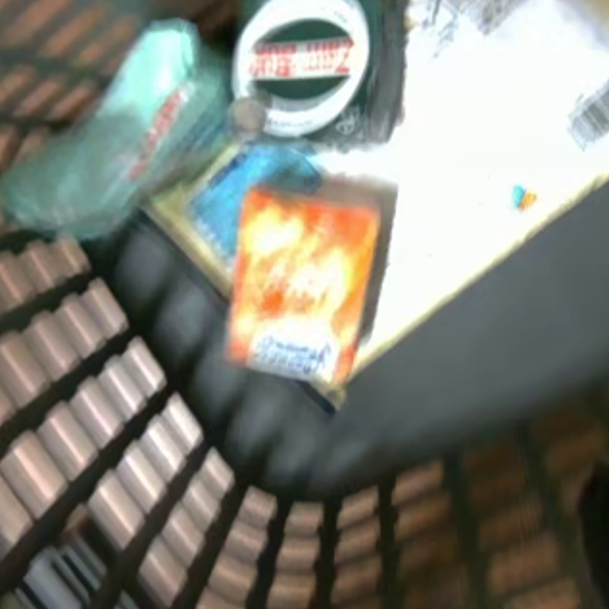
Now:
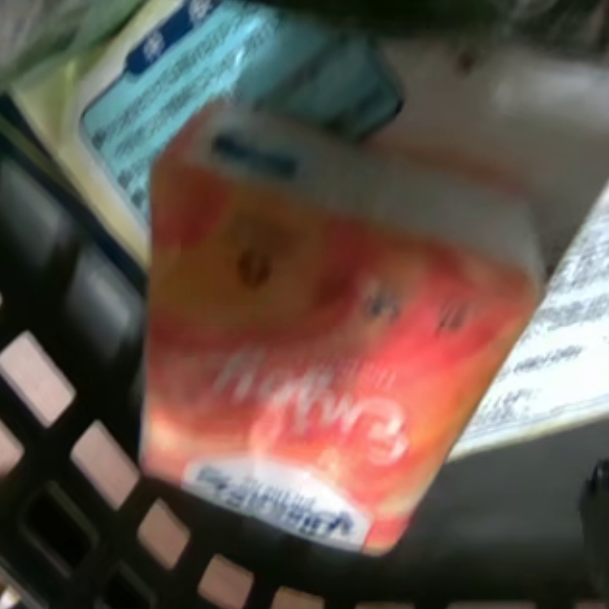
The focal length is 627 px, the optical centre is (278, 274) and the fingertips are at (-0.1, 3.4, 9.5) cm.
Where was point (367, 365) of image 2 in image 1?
[323, 262]
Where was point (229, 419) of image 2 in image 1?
[272, 301]
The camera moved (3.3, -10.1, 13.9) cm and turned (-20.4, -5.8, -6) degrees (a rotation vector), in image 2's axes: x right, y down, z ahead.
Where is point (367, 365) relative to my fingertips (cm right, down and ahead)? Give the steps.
Match in image 1: (323, 262)
Lens distortion: small
With the camera's turn undone = (323, 262) rotated by (20.4, 5.8, 6) degrees = (407, 35)
Disparity in y = 35 - 365 = -330 px
Pixels from centre = 35 - 274 = -239 px
Depth = (focal length · move down - pixels from centre · move ahead) / disparity = (627 · (-10.1) - (-239) · 13.9) / (-330) = (-6332.7 - (-3322.1)) / (-330) = -3010.6 / (-330) = 9.1 cm
Right of the camera = (x - centre x) · depth / focal length = (367 - 278) · 9.1 / 627 = 1.3 cm
Down from the camera = (y - centre y) · depth / focal length = (365 - 274) · 9.1 / 627 = 1.3 cm
Offset = (right, down, depth) - fingertips = (1.3, 1.3, 9.1) - (-0.1, 3.4, 9.5) = (1.4, -2.1, -0.4) cm
Is that point where the fingertips would close? no
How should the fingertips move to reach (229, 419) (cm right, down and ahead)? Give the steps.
Match in image 1: (272, 301)
Lens distortion: small
With the camera's turn undone = (272, 301) rotated by (20.4, 5.8, 6) degrees = (347, 74)
Disparity in y = 74 - 419 = -345 px
Pixels from centre = 74 - 274 = -200 px
Depth = (focal length · move down - pixels from centre · move ahead) / disparity = (627 · (-10.1) - (-200) · 13.9) / (-345) = (-6332.7 - (-2780)) / (-345) = -3552.7 / (-345) = 10.3 cm
Right of the camera = (x - centre x) · depth / focal length = (229 - 278) · 10.3 / 627 = -0.8 cm
Down from the camera = (y - centre y) · depth / focal length = (419 - 274) · 10.3 / 627 = 2.4 cm
Offset = (right, down, depth) - fingertips = (-0.8, 2.4, 10.3) - (-0.1, 3.4, 9.5) = (-0.7, -1.0, 0.8) cm
Is that point where the fingertips would close? maybe
